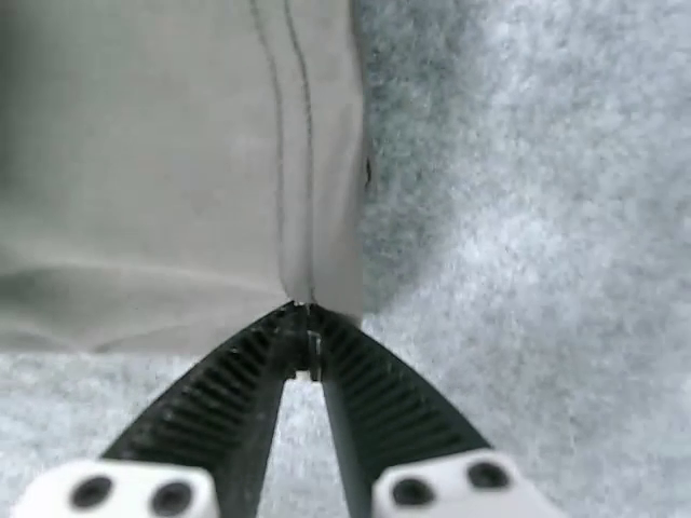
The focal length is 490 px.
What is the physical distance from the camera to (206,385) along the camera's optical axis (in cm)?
9.8

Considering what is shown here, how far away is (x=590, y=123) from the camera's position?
0.137 metres

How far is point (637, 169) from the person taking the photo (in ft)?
0.467

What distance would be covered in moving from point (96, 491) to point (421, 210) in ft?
0.377

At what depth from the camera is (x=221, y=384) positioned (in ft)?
0.328

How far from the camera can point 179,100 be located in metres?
0.132

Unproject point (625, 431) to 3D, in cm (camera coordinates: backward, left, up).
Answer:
(-19.6, -11.4, -7.1)

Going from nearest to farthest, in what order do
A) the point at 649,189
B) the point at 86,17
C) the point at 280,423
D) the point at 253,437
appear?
1. the point at 253,437
2. the point at 86,17
3. the point at 649,189
4. the point at 280,423

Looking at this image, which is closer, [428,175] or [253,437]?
[253,437]

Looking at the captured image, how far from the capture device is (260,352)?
111 millimetres

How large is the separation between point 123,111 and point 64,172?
2.8 centimetres

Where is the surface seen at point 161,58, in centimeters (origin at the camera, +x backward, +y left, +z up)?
(-12.7, 4.6, 5.0)

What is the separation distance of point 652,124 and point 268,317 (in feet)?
0.385

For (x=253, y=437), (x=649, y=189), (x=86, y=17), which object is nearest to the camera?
(x=253, y=437)

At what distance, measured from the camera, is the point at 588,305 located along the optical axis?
0.552 ft

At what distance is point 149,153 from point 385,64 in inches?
2.79

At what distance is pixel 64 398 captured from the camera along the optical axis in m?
0.215

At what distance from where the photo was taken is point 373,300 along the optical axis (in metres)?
0.175

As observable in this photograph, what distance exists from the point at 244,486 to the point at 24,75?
122mm

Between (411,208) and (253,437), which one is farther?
(411,208)

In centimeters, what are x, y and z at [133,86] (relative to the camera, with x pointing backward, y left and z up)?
(-13.1, 5.5, 4.4)

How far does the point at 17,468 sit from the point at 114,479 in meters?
0.228

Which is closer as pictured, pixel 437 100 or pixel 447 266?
pixel 437 100
